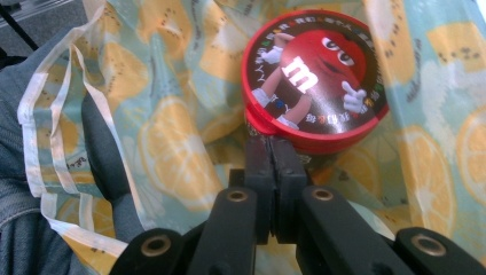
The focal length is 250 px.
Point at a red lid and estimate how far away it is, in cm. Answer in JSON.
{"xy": [314, 91], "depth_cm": 9.8}
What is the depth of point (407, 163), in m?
0.099
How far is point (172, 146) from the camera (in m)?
0.108
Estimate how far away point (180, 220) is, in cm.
9.1
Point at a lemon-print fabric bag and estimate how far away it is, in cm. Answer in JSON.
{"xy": [169, 142], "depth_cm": 10.9}
